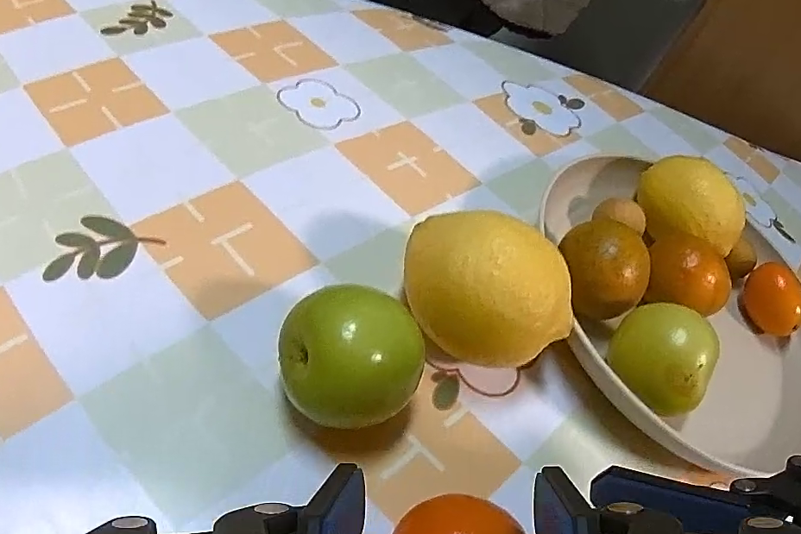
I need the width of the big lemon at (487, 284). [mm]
Approximately 59 mm

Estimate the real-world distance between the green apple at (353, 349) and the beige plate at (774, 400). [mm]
Approximately 240 mm

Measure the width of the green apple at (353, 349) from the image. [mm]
Approximately 45 mm

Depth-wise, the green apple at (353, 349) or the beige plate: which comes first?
The green apple

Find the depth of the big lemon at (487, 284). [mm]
Approximately 214 mm

